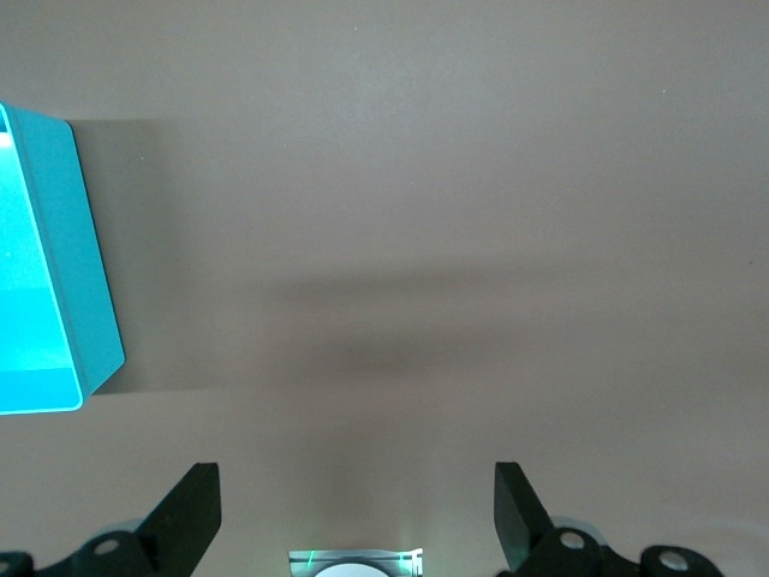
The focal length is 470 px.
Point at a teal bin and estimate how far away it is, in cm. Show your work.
Location: (84, 354)
Edges: (62, 122), (62, 410)
Apparent span = 410 - 122 = 288 px
Physical span: about 31.7 cm
Depth = focal length * physical span / apparent span = 470 * 31.7 / 288 = 51.7 cm
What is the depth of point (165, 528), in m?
0.114
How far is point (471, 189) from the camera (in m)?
0.537
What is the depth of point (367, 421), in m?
0.622
